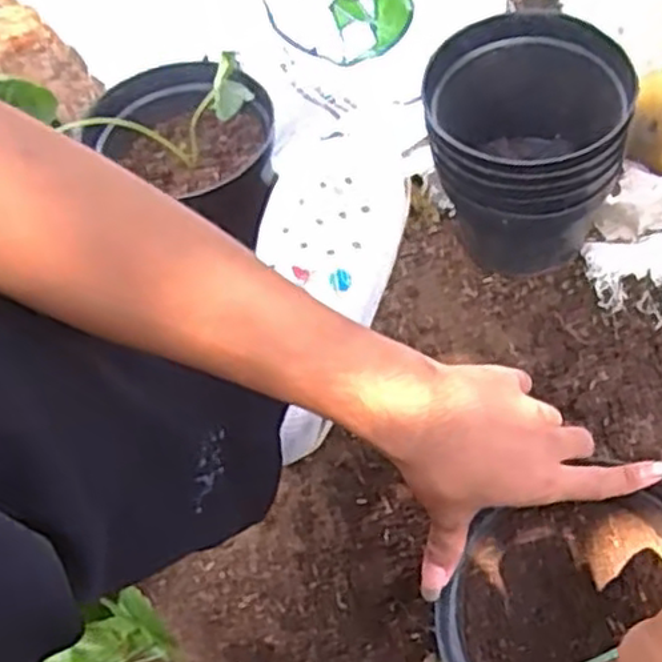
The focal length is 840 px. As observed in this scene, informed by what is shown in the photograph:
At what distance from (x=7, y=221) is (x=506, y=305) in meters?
0.574

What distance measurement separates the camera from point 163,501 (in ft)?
1.508

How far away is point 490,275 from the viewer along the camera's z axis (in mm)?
820

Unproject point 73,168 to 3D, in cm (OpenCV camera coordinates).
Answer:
(-8.9, -5.8, 32.5)

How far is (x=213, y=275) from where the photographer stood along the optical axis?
1.142 feet

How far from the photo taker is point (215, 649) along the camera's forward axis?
26.27 inches

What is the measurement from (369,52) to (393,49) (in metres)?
0.027

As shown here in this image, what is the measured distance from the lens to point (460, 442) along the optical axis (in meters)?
0.403

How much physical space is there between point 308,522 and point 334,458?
60mm

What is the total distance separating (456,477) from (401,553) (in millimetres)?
231

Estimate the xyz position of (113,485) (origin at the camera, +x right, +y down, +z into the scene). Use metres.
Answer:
(-0.098, 0.073, 0.414)

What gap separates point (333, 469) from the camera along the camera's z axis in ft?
2.405

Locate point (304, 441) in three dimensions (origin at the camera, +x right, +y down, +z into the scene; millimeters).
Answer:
(-17, 87, 661)

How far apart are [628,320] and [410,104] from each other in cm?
35.8

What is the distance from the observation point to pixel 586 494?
0.458m

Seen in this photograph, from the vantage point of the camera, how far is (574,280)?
31.63 inches

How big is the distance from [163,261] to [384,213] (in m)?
0.342

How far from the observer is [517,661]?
19.90 inches
